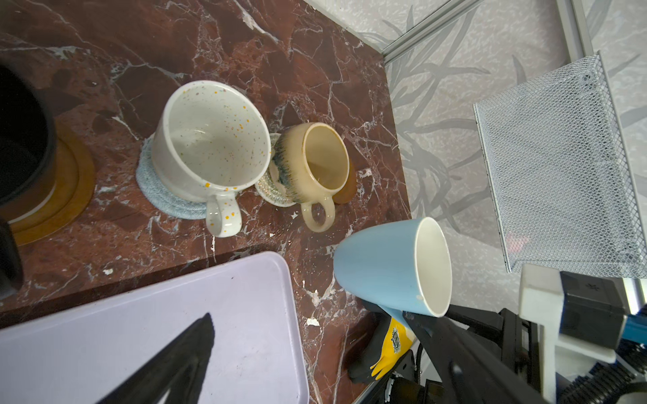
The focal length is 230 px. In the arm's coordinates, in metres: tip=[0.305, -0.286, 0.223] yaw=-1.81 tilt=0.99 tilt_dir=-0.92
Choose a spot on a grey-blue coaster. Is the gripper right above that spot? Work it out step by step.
Grey-blue coaster: at (176, 206)
Spot straight below the gripper: (183, 290)
Gap right in the picture ≈ -0.017 m
Gap up in the picture ≈ 0.082 m
Picture right, in the arm's axes = (cos(yaw), sin(yaw)) = (cos(-1.81), sin(-1.81)) = (-0.237, -0.972)
Picture up, in the arm's axes = (-sin(yaw), cos(yaw)) = (0.972, -0.237)
Move = gap right * picture right + gap up * picture up = -0.017 * (-0.237, -0.972) + 0.082 * (0.972, -0.237) = (0.084, -0.003) m
New position = tip + move = (0.305, -0.286) + (0.084, -0.003) = (0.389, -0.289) m
Distance to move = sqrt(0.084^2 + (-0.003)^2) = 0.084 m
Lined up (within 0.02 m)? 0.084 >= 0.02, so no
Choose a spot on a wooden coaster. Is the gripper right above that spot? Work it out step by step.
Wooden coaster: at (70, 198)
Spot straight below the gripper: (183, 290)
Gap right in the picture ≈ -0.094 m
Gap up in the picture ≈ 0.077 m
Picture right, in the arm's axes = (cos(yaw), sin(yaw)) = (cos(-1.81), sin(-1.81)) = (-0.237, -0.972)
Picture up, in the arm's axes = (-sin(yaw), cos(yaw)) = (0.972, -0.237)
Move = gap right * picture right + gap up * picture up = -0.094 * (-0.237, -0.972) + 0.077 * (0.972, -0.237) = (0.097, 0.073) m
New position = tip + move = (0.305, -0.286) + (0.097, 0.073) = (0.402, -0.213) m
Distance to move = sqrt(0.097^2 + 0.073^2) = 0.121 m
Lined up (within 0.02 m)? 0.121 >= 0.02, so no
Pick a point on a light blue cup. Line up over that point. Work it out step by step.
Light blue cup: at (392, 264)
Spot straight below the gripper: (183, 290)
Gap right in the picture ≈ 0.119 m
Gap up in the picture ≈ 0.024 m
Picture right, in the arm's axes = (cos(yaw), sin(yaw)) = (cos(-1.81), sin(-1.81)) = (-0.237, -0.972)
Picture up, in the arm's axes = (-sin(yaw), cos(yaw)) = (0.972, -0.237)
Move = gap right * picture right + gap up * picture up = 0.119 * (-0.237, -0.972) + 0.024 * (0.972, -0.237) = (-0.005, -0.121) m
New position = tip + move = (0.305, -0.286) + (-0.005, -0.121) = (0.300, -0.407) m
Distance to move = sqrt((-0.005)^2 + (-0.121)^2) = 0.121 m
Lined up to begin with (within 0.02 m)? 0.121 >= 0.02, so no
